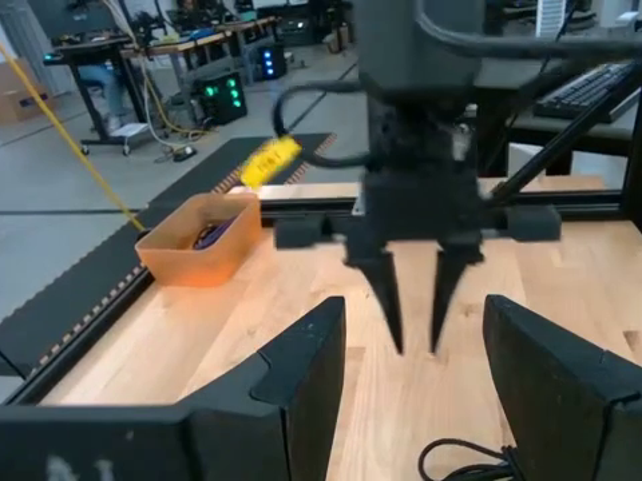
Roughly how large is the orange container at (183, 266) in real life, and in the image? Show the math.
Real size ≈ 19.9 cm
Edges: (159, 281), (256, 198)
Size in the image = √((256 - 159)² + (281 - 198)²) = 128 px
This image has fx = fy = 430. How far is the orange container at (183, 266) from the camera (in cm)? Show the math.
Distance = focal length · real size / size in the image = 430 · 19.9 / 128 = 66.9 cm
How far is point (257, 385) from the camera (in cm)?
6.2
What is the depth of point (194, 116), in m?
4.529
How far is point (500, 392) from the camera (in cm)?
9.5
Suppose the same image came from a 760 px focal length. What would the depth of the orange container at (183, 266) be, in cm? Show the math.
Distance = focal length · real size / size in the image = 760 · 19.9 / 128 = 118.2 cm
